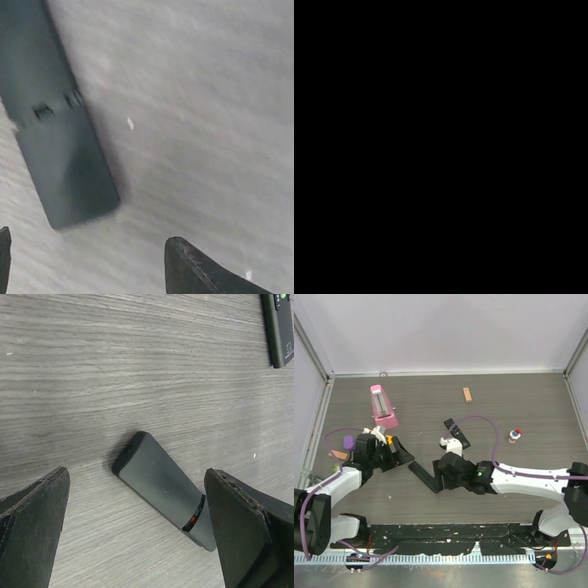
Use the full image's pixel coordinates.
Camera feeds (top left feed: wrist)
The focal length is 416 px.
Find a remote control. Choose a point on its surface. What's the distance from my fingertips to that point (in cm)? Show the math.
Where the fingertips would meet: pixel (85, 244), depth ≈ 14.9 cm
Remote control: pixel (36, 91), depth ≈ 20.3 cm
Forward = object depth − fingertip depth = 20.3 − 14.9 = 5.4 cm
Right of the fingertips ≈ -2.6 cm
Down from the fingertips ≈ -6.9 cm
Total distance = √(forward² + right² + down²) = √(5.4² + (-2.6)² + (-6.9)²) = 9.1 cm
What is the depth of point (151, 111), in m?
0.203
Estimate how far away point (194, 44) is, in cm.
19.2
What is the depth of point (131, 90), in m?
0.204
